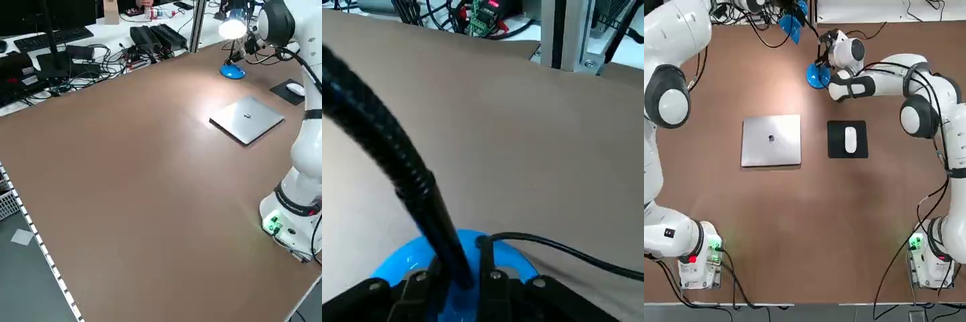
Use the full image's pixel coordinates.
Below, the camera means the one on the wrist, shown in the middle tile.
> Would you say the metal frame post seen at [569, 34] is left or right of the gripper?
Right.
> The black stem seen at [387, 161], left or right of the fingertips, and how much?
Left by 0.013 m.
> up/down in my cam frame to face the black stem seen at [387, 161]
Up.
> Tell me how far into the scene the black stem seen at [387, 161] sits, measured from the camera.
0.061 m.
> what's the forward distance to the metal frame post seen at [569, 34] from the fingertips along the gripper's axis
0.112 m.
